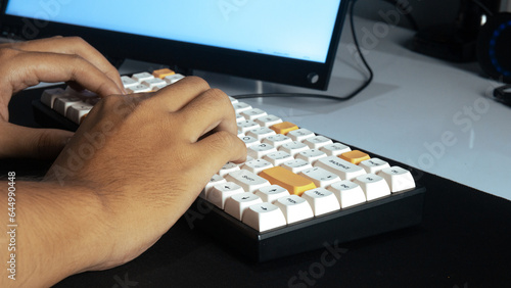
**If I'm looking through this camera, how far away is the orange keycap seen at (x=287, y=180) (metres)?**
0.474m

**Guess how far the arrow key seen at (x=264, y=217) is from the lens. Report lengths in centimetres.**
44.2cm

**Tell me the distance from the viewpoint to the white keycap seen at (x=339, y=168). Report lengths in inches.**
19.2in

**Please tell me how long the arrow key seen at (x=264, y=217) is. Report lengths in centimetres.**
2.0cm

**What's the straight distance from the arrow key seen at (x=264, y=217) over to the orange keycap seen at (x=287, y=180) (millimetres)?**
38mm

